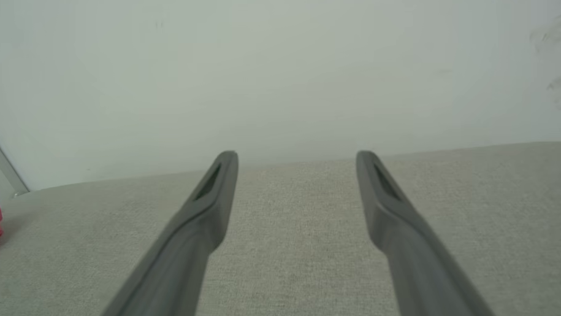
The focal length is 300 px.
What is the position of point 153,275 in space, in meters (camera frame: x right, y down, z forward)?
(-0.028, 0.026, 0.068)

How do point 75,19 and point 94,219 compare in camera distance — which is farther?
point 75,19

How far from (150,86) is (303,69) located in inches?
13.78

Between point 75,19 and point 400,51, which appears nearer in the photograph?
point 400,51

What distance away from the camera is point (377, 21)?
20.43 inches

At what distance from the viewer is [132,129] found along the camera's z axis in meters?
0.75

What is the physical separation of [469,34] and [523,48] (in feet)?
0.33

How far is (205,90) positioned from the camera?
655 mm

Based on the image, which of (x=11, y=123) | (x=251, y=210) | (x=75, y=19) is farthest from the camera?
(x=11, y=123)

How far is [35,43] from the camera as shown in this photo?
26.91 inches

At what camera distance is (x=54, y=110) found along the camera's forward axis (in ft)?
2.53

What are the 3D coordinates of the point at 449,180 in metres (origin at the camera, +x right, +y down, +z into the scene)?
(0.206, 0.028, 0.356)

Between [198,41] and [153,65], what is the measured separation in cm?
12.4

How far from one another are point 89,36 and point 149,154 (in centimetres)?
29.9

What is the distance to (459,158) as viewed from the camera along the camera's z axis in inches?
15.93

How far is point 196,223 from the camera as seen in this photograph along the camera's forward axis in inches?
3.20

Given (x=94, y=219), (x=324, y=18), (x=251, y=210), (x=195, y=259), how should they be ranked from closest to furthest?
(x=195, y=259) < (x=251, y=210) < (x=94, y=219) < (x=324, y=18)

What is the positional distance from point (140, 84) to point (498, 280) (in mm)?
716

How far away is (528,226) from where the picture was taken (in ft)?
0.89

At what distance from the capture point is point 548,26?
0.47 metres

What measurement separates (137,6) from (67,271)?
0.50 meters

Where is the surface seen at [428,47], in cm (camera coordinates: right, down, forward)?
(27.1, -20.3, 52.3)
